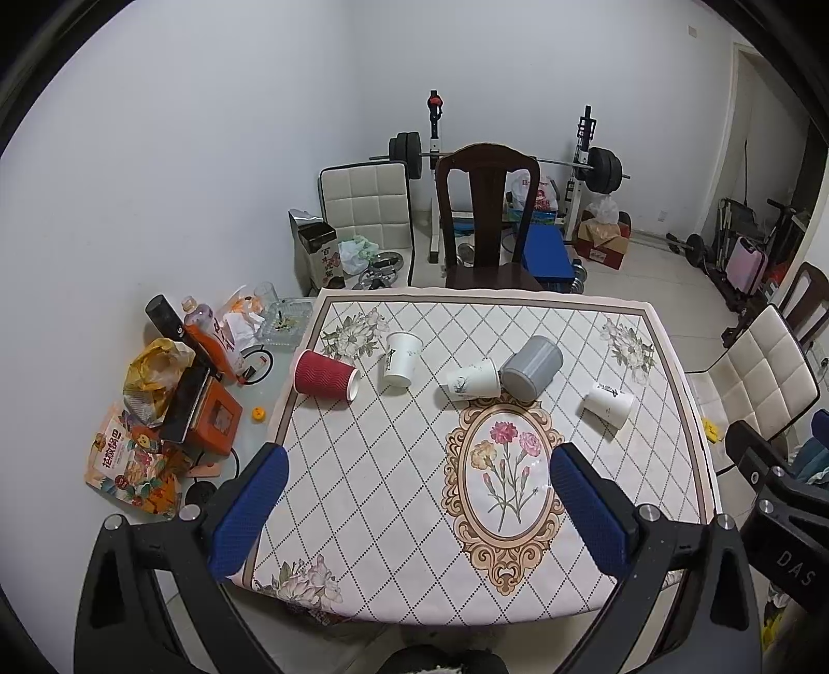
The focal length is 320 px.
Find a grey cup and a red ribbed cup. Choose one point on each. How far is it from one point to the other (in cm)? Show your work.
Grey cup: pixel (531, 361), depth ≈ 53.6 cm
Red ribbed cup: pixel (325, 375), depth ≈ 55.6 cm
Difference in the image plane ≈ 36.8 cm
Depth difference = 55.6 − 53.6 = 2.0 cm
Distance = √(difference in the image plane² + depth difference²) = √(36.8² + 2.0²) = 36.9 cm
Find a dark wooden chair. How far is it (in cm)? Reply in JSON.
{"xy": [487, 218], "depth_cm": 120.5}
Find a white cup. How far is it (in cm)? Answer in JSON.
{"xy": [400, 352], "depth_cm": 59.0}
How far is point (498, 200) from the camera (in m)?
1.16
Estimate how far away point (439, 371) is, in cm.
62.7
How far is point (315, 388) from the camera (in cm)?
56.2
